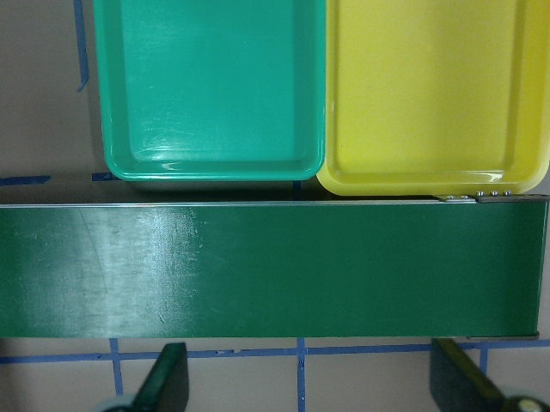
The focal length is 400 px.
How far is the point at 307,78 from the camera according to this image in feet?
1.483

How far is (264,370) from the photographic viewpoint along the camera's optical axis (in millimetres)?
528

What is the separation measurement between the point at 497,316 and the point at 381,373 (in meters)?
0.171

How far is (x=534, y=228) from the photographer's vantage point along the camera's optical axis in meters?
0.417

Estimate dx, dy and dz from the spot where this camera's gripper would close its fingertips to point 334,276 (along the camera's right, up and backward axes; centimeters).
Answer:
(5.1, -1.9, -27.1)

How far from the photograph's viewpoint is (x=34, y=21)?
17.90 inches

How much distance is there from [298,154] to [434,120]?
163 mm

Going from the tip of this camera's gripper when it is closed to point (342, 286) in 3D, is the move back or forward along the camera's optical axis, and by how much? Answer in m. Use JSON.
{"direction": "forward", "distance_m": 0.272}

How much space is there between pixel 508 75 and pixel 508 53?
25 millimetres

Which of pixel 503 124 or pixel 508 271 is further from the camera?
pixel 503 124

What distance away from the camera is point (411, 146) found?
1.547 ft

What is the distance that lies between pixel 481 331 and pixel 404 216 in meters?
0.156

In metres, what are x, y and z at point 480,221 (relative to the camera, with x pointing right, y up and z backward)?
(0.213, -0.017, -0.418)

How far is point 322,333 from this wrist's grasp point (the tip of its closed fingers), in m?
0.295

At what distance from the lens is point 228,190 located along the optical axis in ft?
1.591

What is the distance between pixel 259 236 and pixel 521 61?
0.355m

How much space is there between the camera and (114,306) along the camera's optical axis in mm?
442

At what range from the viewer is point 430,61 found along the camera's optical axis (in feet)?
1.492

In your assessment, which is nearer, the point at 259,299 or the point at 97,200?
the point at 259,299

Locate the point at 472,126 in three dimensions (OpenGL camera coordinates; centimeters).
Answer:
(22.8, 9.3, -46.7)

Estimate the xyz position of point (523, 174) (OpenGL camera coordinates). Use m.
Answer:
(0.283, 0.036, -0.457)

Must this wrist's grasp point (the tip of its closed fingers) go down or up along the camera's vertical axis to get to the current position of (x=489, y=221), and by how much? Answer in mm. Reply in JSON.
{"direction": "up", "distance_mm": 41}

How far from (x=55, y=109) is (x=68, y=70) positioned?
48 mm

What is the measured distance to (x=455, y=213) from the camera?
1.368ft
